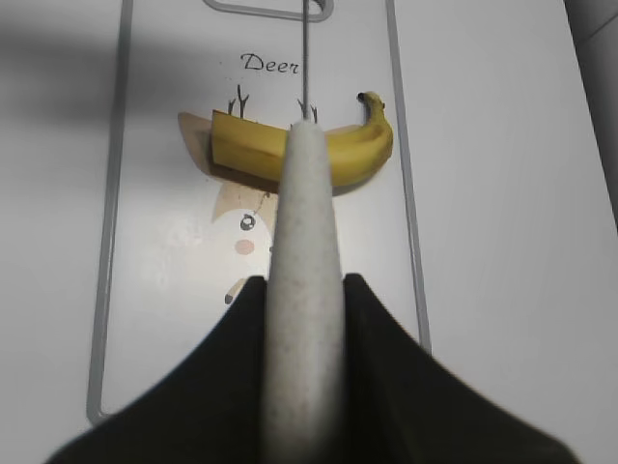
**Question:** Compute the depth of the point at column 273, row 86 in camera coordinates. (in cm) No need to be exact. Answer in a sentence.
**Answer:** The point at column 273, row 86 appears at a camera distance of 38 centimetres.

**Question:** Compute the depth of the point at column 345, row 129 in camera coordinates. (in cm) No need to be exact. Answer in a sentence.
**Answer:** The point at column 345, row 129 appears at a camera distance of 38 centimetres.

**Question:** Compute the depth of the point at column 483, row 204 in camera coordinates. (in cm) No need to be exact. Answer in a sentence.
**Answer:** The point at column 483, row 204 appears at a camera distance of 39 centimetres.

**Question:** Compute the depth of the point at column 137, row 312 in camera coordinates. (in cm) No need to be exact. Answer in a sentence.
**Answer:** The point at column 137, row 312 appears at a camera distance of 31 centimetres.

